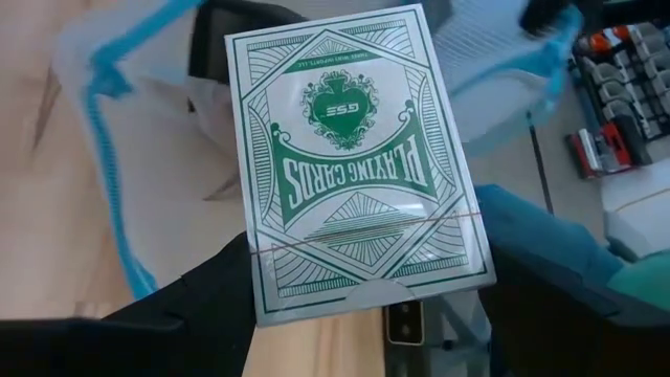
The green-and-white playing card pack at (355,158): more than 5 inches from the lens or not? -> No.
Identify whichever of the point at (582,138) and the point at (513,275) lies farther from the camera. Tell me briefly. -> the point at (582,138)
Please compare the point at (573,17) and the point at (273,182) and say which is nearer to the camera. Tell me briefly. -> Should be the point at (273,182).
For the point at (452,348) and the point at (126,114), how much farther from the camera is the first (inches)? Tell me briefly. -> Around 34.1 inches deeper.
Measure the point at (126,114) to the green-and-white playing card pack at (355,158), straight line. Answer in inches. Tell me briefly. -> 9.4 inches or so.
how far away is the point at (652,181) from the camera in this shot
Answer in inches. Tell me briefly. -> Somewhere near 85.5 inches.
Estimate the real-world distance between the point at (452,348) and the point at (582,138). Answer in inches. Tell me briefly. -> Close to 80.5 inches.
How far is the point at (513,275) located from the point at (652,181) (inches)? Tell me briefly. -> 113.9 inches or so.
